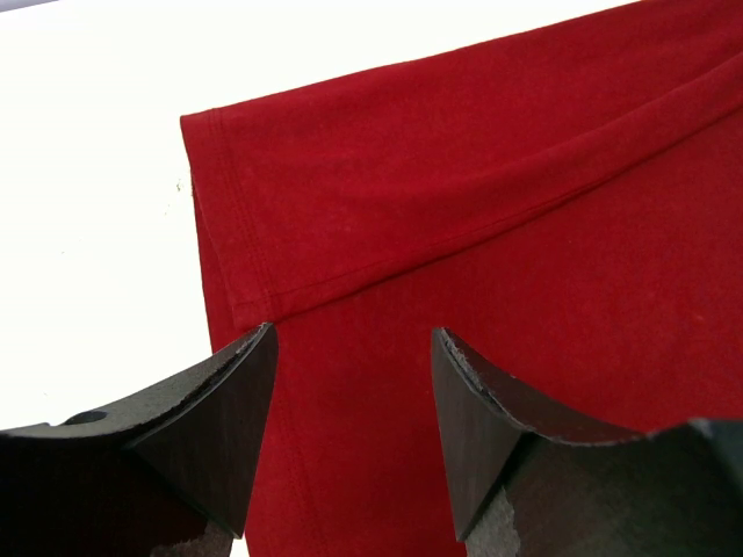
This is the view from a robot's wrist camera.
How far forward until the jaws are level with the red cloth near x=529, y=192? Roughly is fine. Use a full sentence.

Counting only the direction the gripper points, the red cloth near x=529, y=192 is ahead of the jaw tips by 0.11 m.

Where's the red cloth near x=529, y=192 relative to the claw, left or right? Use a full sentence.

Aligning the TCP with the red cloth near x=529, y=192 requires a shift to the right.

